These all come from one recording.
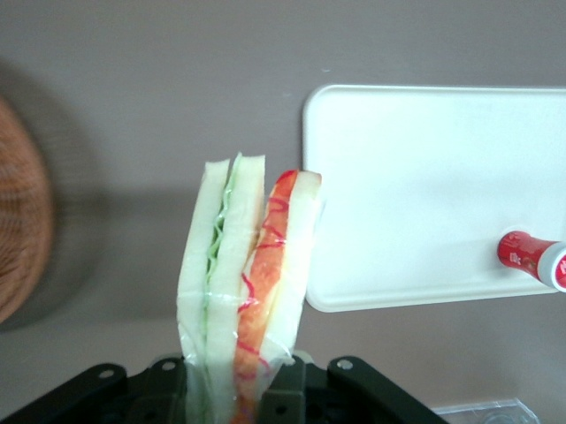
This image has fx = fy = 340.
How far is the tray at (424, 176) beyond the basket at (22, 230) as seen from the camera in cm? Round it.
7 centimetres.

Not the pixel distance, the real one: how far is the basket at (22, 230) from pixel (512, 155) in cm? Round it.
56 centimetres.

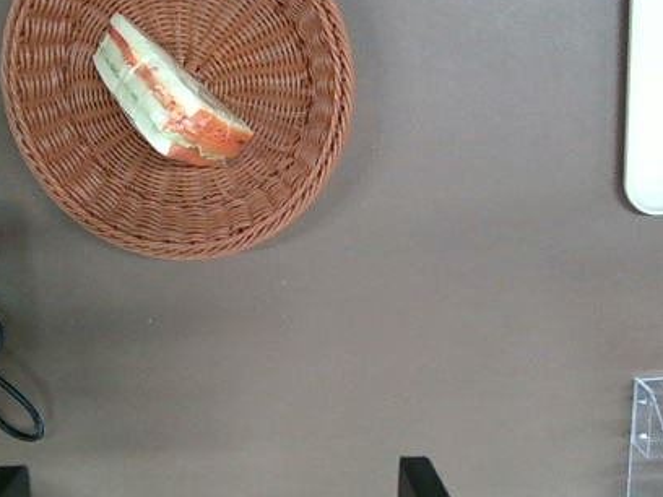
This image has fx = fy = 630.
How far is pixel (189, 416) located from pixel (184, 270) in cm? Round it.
16 centimetres.

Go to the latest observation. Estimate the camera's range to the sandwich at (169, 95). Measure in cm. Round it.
46 centimetres.

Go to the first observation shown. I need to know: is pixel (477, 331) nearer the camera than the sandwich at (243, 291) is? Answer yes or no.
No.

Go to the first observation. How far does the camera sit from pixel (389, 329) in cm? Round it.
45 centimetres.

